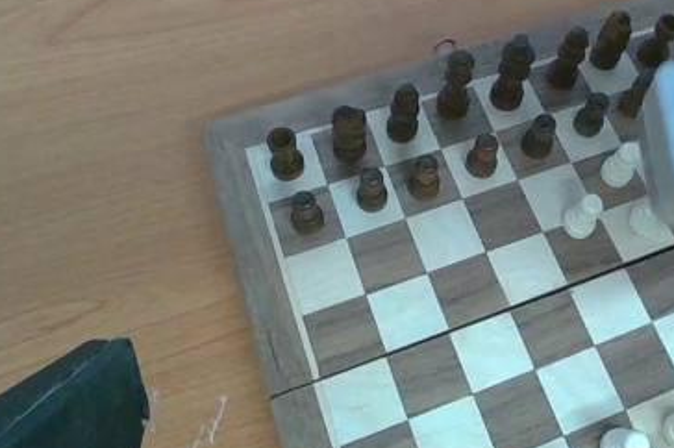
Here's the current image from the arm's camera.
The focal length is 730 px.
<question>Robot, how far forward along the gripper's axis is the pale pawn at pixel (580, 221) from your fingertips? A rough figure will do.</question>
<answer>That'd be 22 cm.</answer>
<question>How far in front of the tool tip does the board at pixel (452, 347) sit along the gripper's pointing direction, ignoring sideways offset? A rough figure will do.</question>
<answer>The board at pixel (452, 347) is 18 cm ahead.</answer>
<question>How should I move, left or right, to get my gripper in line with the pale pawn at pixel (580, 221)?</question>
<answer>That's right.</answer>
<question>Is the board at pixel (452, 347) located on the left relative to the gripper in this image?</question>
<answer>No.</answer>
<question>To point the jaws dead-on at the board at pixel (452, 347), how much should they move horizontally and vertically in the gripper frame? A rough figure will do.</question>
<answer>It's 1 cm right and 16 cm down in the gripper's frame.</answer>
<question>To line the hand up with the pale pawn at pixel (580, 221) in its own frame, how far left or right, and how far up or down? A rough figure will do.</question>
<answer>Go 8 cm right and 12 cm down.</answer>
